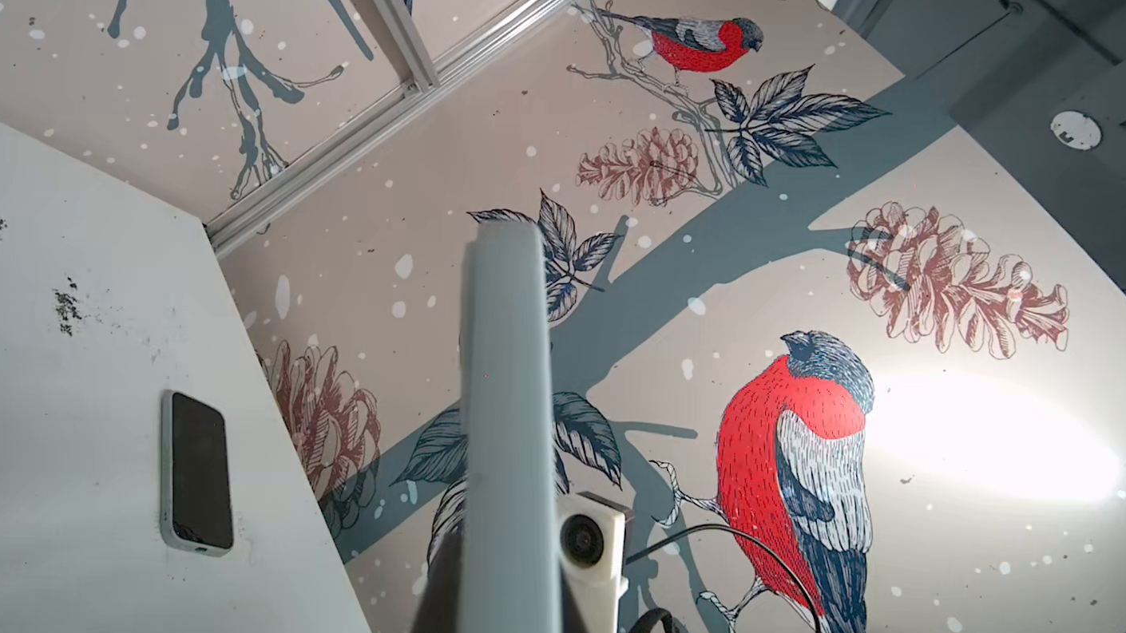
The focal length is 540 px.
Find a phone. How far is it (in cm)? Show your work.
Location: (194, 472)
Endpoints: (197, 401), (197, 552)
Apparent size = 552 − 401 = 151 px
Real size ≈ 14.6 cm
Depth = focal length × real size ÷ apparent size = 540 × 14.6 ÷ 151 = 52.2 cm
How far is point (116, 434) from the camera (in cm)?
46.8
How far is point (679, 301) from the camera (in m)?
0.708
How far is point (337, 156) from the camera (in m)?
0.873
